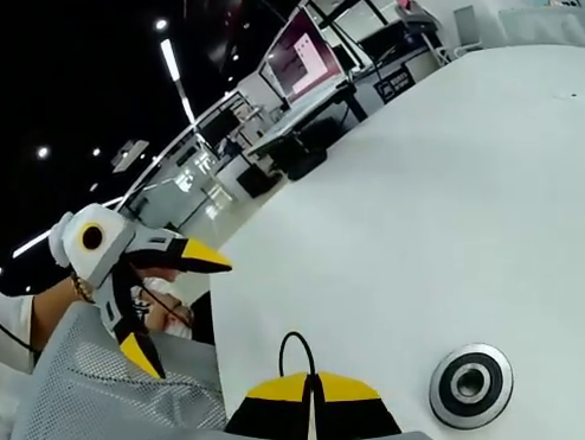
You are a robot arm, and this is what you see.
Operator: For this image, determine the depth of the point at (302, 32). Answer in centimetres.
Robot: 51.3
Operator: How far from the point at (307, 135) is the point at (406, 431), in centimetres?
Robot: 248.7
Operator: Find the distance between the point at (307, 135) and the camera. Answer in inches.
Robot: 93.9
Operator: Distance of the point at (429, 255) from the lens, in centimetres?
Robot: 16.9
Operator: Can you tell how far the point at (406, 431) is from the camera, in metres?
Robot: 0.086
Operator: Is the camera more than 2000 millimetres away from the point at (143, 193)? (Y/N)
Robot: Y
